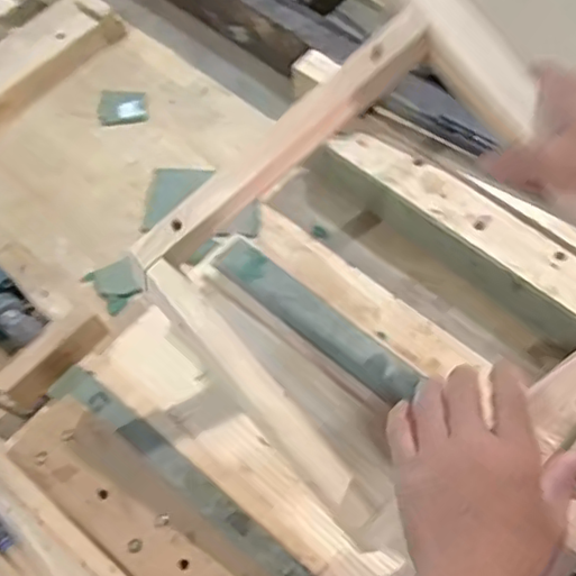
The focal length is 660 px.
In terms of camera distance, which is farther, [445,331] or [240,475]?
[445,331]

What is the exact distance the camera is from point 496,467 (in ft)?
1.21

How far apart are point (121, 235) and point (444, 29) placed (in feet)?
1.51

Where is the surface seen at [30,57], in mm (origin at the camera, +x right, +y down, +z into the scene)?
(-325, -285, 922)

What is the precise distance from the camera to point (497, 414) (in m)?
0.39

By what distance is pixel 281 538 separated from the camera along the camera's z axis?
0.59 metres

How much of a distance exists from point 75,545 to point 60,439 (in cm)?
10.5

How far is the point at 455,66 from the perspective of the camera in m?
0.51

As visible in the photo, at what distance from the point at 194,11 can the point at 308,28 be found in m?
0.20

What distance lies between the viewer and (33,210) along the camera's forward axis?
83.5 cm

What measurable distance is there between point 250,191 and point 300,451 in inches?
7.85

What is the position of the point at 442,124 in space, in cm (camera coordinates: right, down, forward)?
(16.9, -17.0, 73.0)

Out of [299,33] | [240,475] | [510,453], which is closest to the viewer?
[510,453]

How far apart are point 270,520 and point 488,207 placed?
0.39 meters

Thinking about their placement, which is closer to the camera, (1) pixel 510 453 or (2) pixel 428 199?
(1) pixel 510 453

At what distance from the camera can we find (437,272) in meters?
0.75

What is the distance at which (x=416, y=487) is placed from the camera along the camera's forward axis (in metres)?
0.38

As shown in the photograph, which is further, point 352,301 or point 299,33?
point 299,33

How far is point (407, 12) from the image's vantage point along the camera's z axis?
0.50 meters

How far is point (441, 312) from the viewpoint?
729mm

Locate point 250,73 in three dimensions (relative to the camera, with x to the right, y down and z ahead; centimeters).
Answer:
(-4.5, -27.4, 92.7)

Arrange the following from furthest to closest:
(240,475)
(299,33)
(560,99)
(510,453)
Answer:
1. (299,33)
2. (240,475)
3. (560,99)
4. (510,453)

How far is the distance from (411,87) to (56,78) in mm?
454
